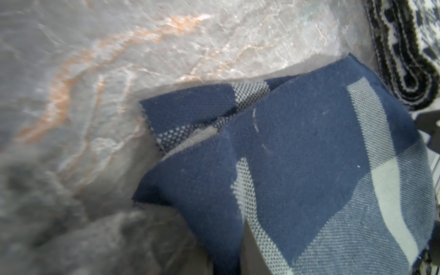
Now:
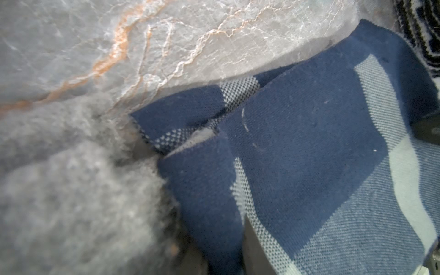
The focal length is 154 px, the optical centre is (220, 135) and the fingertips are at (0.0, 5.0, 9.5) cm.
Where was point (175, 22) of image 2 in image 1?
[137, 70]
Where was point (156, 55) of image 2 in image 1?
[110, 113]
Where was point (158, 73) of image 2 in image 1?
[111, 135]
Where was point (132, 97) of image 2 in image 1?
[74, 171]
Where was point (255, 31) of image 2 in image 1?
[235, 74]
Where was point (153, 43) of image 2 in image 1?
[106, 98]
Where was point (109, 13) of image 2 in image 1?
[43, 64]
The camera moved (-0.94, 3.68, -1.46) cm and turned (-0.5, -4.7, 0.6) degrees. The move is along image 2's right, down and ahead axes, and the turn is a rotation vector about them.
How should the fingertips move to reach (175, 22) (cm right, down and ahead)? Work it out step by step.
In image 1: (137, 70)
Lens distortion: small, but non-square pixels can throw off triangulation
Estimated depth ≈ 10.4 cm
Right of the camera ≈ -3.0 cm
Down from the camera ≈ -7.1 cm
From the fingertips = (right, down, depth) - fingertips = (-3.0, -7.1, 10.4) - (0.0, 5.0, 9.5) = (-3.0, -12.1, 0.9) cm
Between the fingers? no
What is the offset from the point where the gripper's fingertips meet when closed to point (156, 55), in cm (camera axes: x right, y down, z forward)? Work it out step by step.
In image 1: (110, 113)
Lens distortion: small
Corrected for the turn = (110, 113) rotated by (0.5, 4.7, -0.6) degrees = (128, 114)
Parallax in y = 114 - 55 = 59 px
Pixels from centre = 114 - 135 = -21 px
Depth = (focal length · move down - pixels from centre · move ahead) / parallax = (154 · 3.68 - (-21) · (-1.46)) / 59 = (566.72 - 30.66) / 59 = 536.06 / 59 = 9.1 cm
Right of the camera ≈ -3.8 cm
Down from the camera ≈ -4.4 cm
From the fingertips = (right, down, depth) - fingertips = (-3.8, -4.4, 9.1) - (0.0, 5.0, 9.5) = (-3.8, -9.4, -0.4) cm
Between the fingers? no
